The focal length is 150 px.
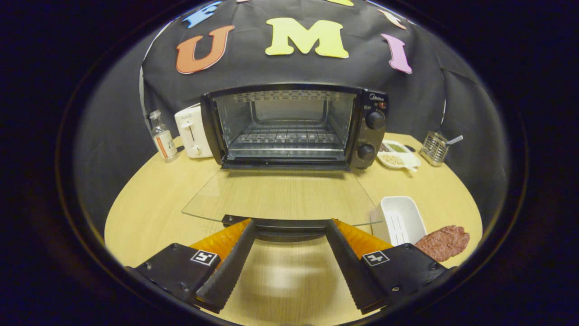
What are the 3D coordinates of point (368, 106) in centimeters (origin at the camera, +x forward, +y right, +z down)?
(21.2, 13.2, -12.0)

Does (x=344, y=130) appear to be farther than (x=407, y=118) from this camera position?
No

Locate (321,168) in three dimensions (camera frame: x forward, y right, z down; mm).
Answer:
(292, 57, 7)

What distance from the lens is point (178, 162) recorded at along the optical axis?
1.194ft

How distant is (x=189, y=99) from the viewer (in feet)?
1.522

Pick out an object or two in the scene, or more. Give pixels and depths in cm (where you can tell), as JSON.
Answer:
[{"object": "white toaster", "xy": [194, 131], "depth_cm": 30.6}, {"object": "glass bottle", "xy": [163, 135]}, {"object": "wire rack", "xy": [287, 135]}, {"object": "black toaster oven", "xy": [368, 131], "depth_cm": 24.3}, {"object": "wire utensil holder", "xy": [434, 147]}, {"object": "divided snack plate", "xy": [398, 155], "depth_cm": 35.4}]

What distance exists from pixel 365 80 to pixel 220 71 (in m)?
0.625

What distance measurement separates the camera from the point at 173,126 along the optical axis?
512mm

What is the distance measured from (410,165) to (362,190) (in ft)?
0.672

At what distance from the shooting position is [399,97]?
0.498 meters

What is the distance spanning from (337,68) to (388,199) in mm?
586

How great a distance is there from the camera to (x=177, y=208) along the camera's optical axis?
0.693ft

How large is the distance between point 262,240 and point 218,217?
91mm

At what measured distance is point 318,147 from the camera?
0.332 metres

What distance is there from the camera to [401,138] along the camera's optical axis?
0.486 metres

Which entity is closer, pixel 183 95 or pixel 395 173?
pixel 395 173

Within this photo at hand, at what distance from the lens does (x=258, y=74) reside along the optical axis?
0.459 m

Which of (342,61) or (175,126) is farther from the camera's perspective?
(175,126)
